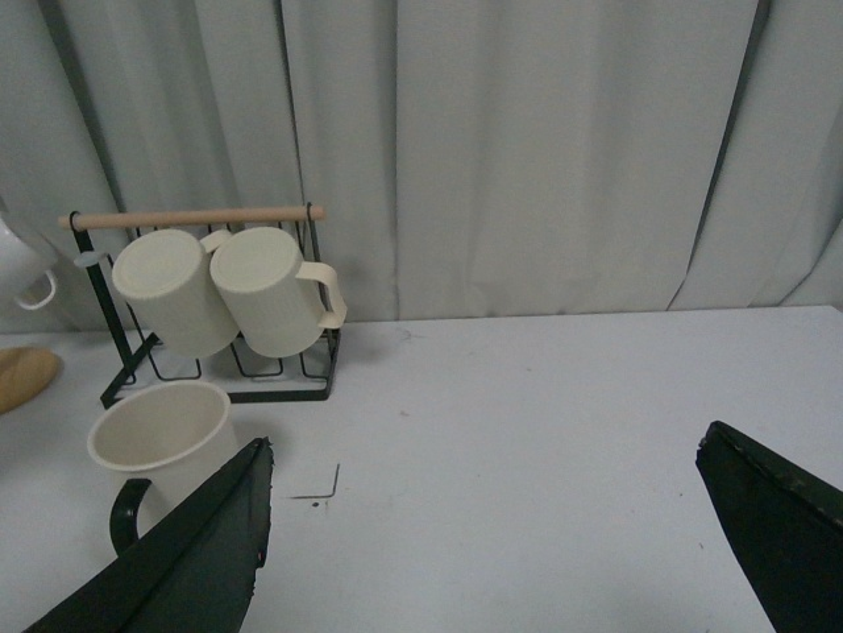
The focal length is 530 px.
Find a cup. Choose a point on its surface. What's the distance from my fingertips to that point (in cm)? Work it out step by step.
Where the fingertips would meet: at (463, 440), depth ≈ 10.0 cm
Cup: at (265, 280), depth ≈ 41.8 cm
Forward = object depth − fingertip depth = 41.8 − 10.0 = 31.8 cm
Right of the fingertips ≈ -13.3 cm
Down from the fingertips ≈ -5.7 cm
Distance = √(forward² + right² + down²) = √(31.8² + (-13.3)² + (-5.7)²) = 34.9 cm
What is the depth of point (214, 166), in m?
0.524
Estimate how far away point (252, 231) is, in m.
0.449
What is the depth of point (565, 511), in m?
0.402
